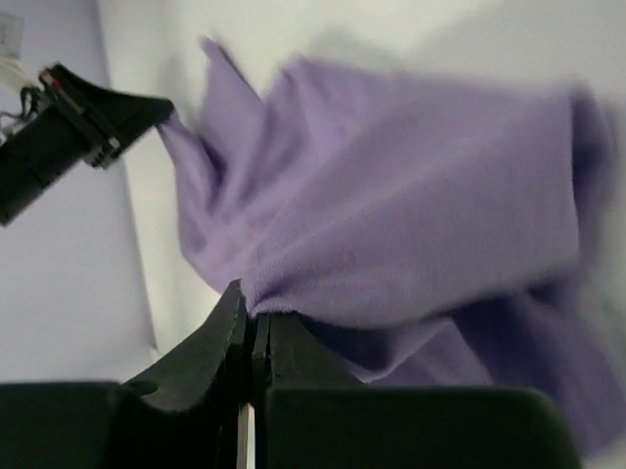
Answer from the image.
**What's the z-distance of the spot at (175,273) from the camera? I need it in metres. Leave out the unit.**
0.724

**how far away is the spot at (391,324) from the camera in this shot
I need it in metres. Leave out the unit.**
0.144

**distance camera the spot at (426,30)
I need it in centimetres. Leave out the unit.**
25.1

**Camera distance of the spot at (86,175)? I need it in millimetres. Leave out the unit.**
842

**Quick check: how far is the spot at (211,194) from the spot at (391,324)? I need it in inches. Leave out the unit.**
13.9

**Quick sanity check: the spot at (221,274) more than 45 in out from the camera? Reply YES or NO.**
NO

